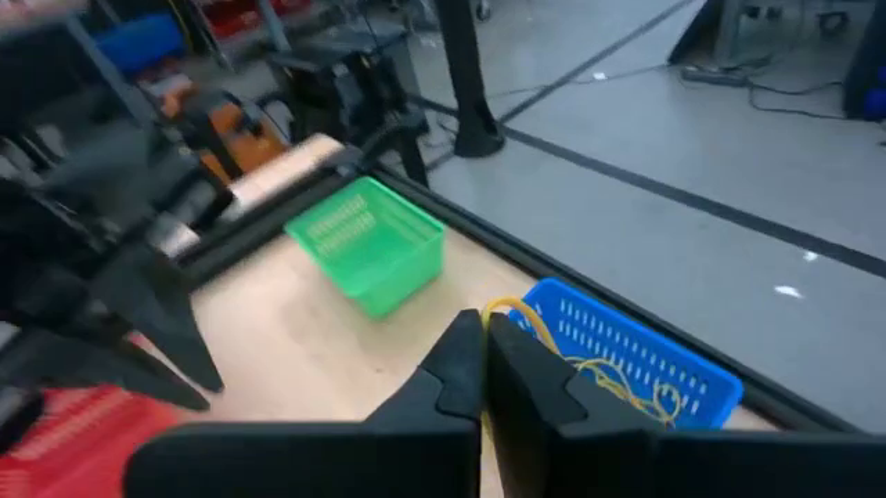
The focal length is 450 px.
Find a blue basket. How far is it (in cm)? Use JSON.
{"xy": [595, 332], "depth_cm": 34.8}
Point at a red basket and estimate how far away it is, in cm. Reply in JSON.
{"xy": [65, 462], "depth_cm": 32.8}
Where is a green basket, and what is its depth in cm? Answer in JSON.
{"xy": [370, 237], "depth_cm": 53.4}
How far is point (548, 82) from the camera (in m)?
2.556
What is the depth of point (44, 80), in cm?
201.5
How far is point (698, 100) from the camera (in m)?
2.108
